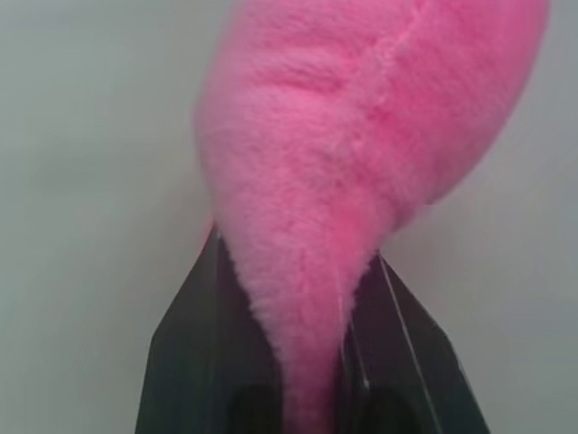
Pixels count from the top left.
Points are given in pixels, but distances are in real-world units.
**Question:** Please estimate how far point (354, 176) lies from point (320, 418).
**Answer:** 2.8cm

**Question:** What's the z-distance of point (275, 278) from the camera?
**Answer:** 6.2cm

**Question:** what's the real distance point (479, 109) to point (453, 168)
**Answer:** 0.9cm

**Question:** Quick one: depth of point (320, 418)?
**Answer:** 6.3cm

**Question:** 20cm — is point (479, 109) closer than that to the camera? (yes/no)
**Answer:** yes

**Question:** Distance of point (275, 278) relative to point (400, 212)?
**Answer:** 2.1cm

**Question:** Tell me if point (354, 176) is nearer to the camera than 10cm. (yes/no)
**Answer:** yes

